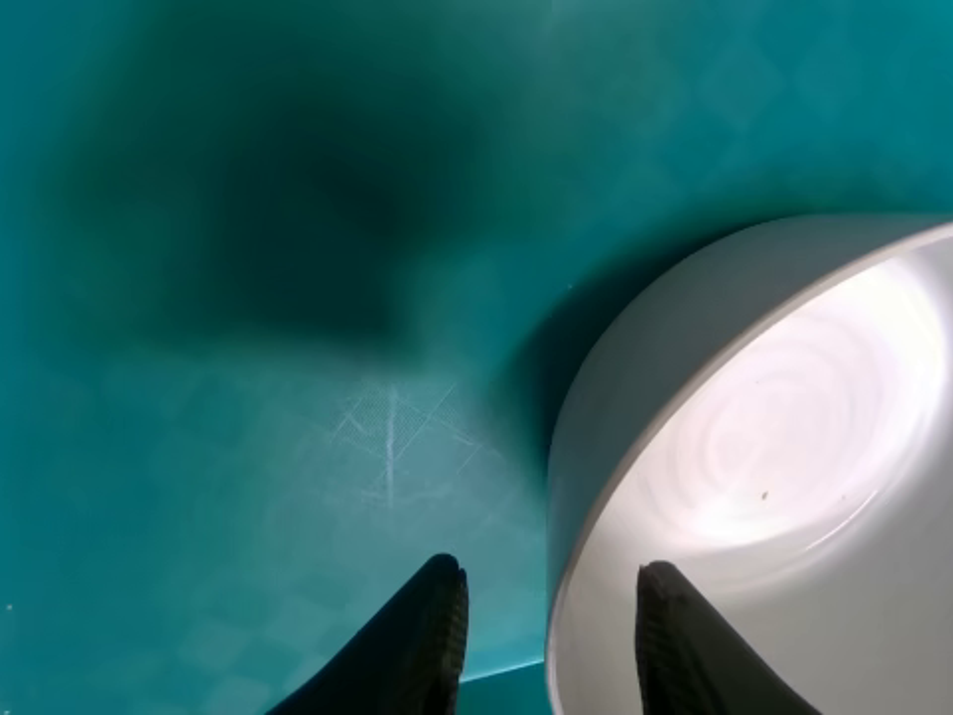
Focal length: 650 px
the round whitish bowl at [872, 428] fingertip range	3.7 inches
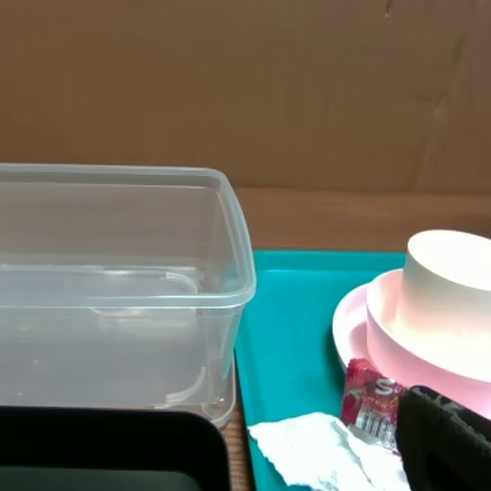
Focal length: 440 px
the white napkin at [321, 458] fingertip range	7.5 inches
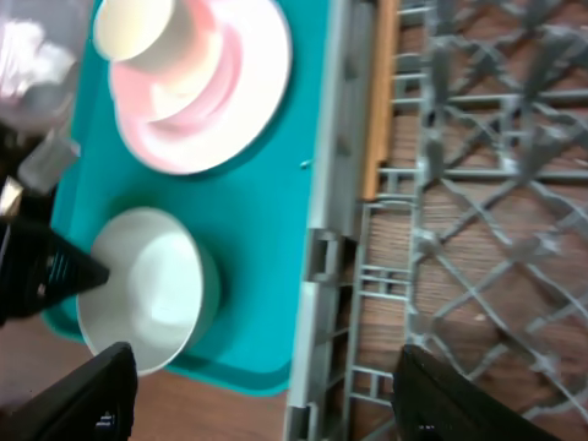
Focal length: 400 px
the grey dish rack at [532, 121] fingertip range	10.3 inches
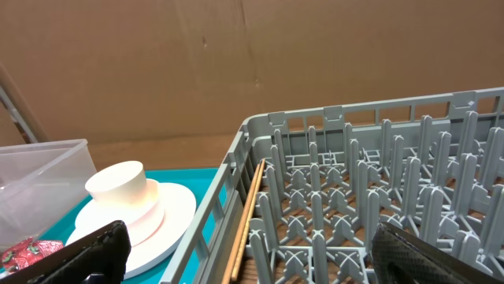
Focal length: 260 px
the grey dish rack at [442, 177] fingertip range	13.7 inches
